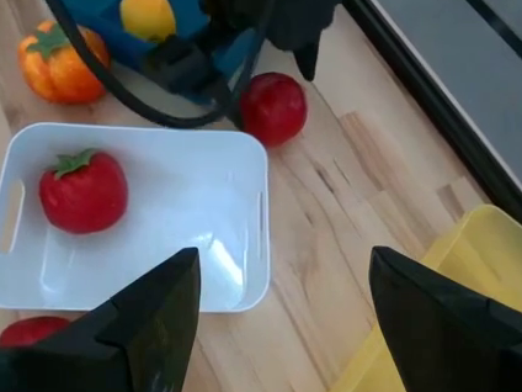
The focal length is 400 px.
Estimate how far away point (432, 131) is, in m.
0.44
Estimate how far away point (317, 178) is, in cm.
40.3
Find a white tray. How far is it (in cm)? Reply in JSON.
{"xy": [196, 170], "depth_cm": 36.5}
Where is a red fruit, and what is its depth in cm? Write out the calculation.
Position in the image: (84, 190)
Edges: (40, 201), (126, 183)
Size in the image = sqrt((126 - 40)^2 + (201 - 183)^2) = 88 px
True size ≈ 6.5 cm
Distance from the camera = focal length * true size / size in the image = 400 * 6.5 / 88 = 29.5 cm
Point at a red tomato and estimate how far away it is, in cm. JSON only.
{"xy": [28, 330], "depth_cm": 27.6}
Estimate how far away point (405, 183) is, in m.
0.41
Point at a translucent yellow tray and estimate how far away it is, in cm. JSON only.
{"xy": [488, 253], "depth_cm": 38.3}
